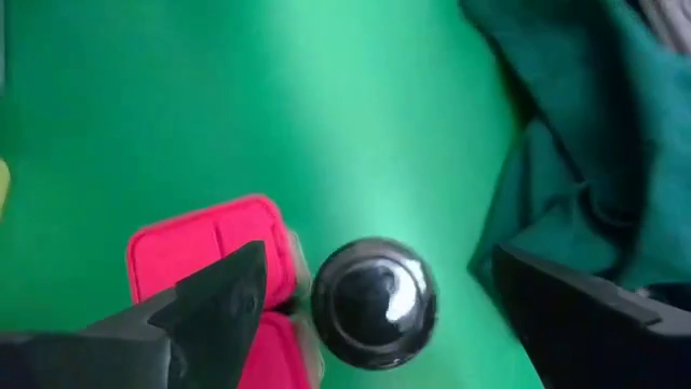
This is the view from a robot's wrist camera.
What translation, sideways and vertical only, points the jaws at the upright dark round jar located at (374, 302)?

Left by 2 millimetres / down by 20 millimetres

